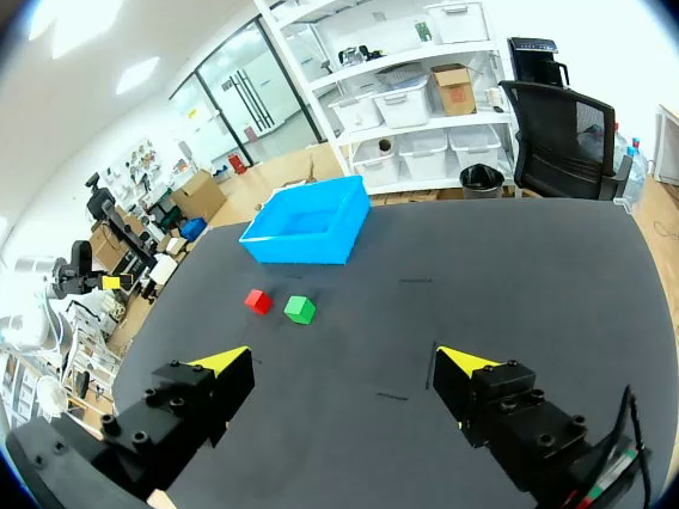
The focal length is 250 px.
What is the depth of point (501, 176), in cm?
113.2
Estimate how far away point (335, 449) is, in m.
0.224
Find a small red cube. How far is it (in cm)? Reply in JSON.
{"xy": [257, 301], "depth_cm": 39.6}
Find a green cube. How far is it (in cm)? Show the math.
Pixel: (300, 310)
Edges: (287, 303), (313, 315)
Apparent size = sqrt((313 - 287)^2 + (315 - 303)^2) = 29 px
True size: about 4.2 cm
Distance from the camera = focal length * true size / apparent size = 250 * 4.2 / 29 = 36.2 cm
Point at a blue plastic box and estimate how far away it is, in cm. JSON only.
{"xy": [311, 222], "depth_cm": 54.3}
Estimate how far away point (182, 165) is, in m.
3.616
